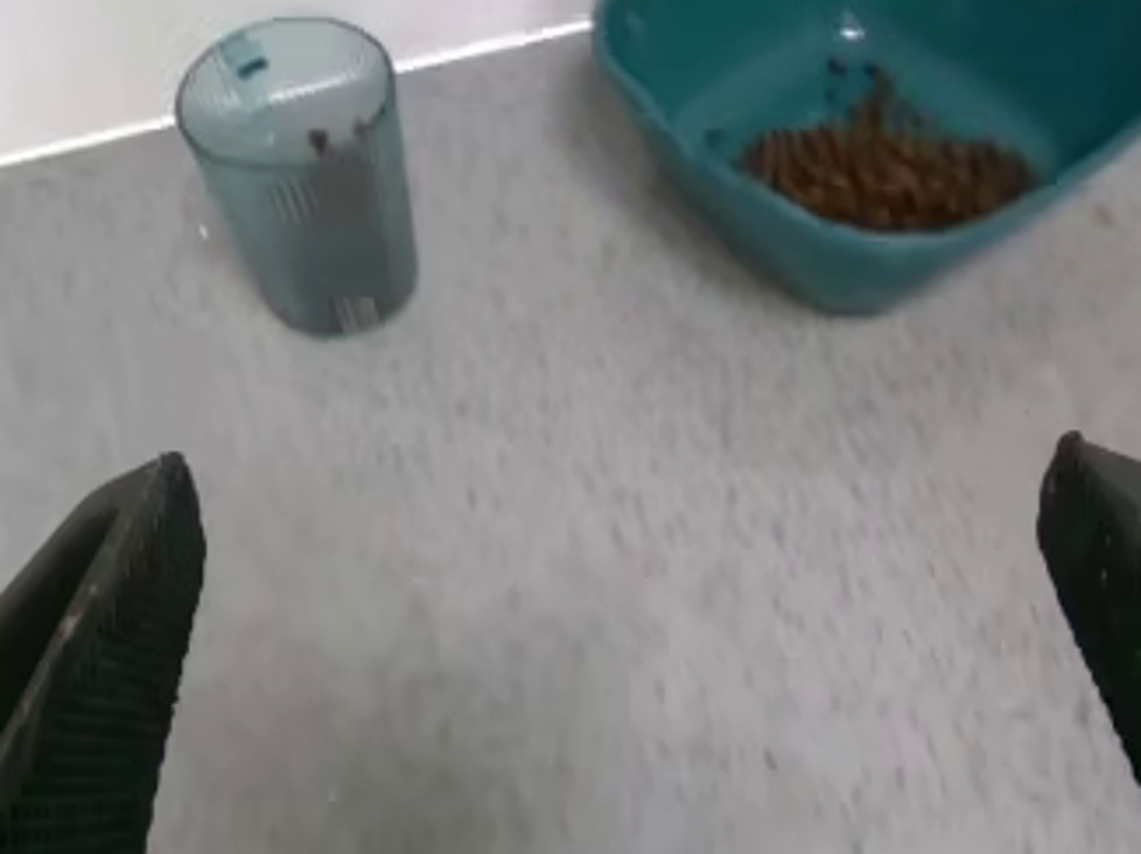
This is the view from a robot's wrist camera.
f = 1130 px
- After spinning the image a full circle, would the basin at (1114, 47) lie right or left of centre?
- Right
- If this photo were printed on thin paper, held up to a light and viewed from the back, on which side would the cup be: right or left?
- Right
